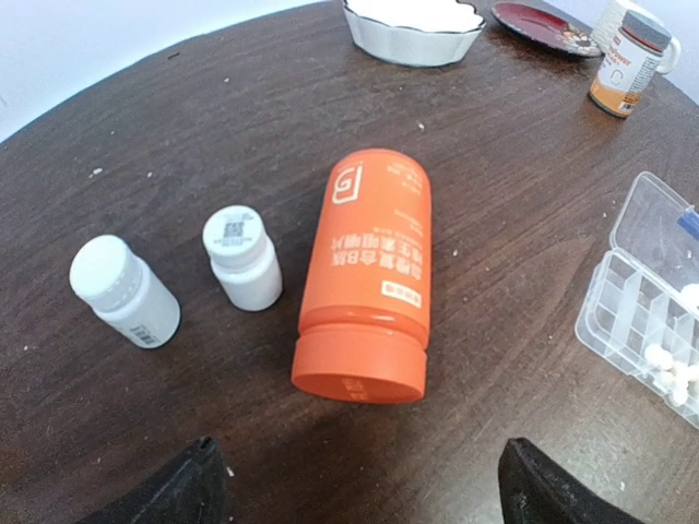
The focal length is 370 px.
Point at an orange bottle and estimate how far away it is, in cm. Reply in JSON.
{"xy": [365, 308], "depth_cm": 12.5}
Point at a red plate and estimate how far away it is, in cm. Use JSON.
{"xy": [535, 24], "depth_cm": 39.4}
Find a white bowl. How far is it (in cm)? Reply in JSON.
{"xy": [406, 46], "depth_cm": 27.9}
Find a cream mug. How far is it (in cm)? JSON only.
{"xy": [607, 26], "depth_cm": 35.8}
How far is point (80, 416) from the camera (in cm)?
14.3
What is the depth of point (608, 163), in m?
0.26
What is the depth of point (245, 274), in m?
0.15
